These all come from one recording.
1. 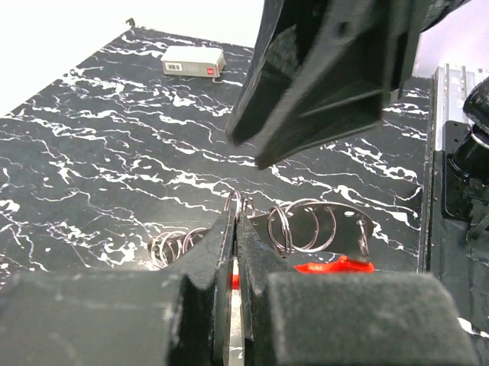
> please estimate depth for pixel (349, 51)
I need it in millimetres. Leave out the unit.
145
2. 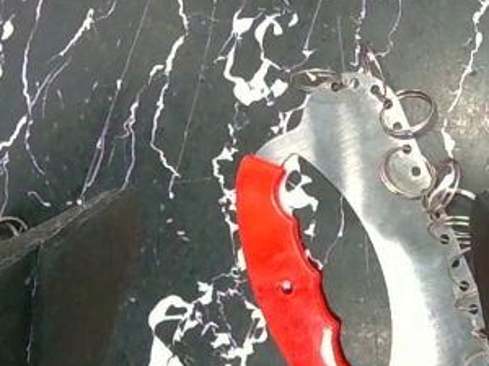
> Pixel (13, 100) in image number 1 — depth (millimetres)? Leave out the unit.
567
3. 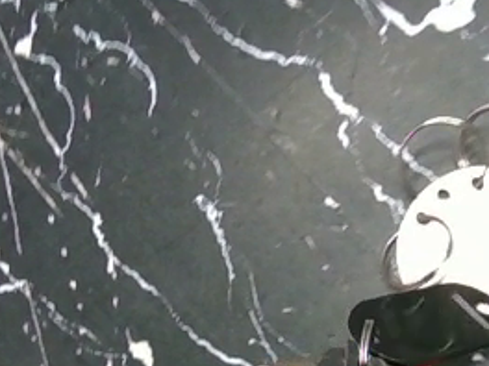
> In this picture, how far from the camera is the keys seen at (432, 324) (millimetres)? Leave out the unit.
179
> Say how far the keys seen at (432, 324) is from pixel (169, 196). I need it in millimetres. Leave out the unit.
86
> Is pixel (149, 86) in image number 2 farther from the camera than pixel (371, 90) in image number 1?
Yes.
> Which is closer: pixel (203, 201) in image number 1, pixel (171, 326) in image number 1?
pixel (171, 326) in image number 1
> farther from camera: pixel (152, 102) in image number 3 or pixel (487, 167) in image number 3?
pixel (152, 102) in image number 3
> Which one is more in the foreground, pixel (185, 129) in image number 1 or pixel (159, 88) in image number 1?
pixel (185, 129) in image number 1
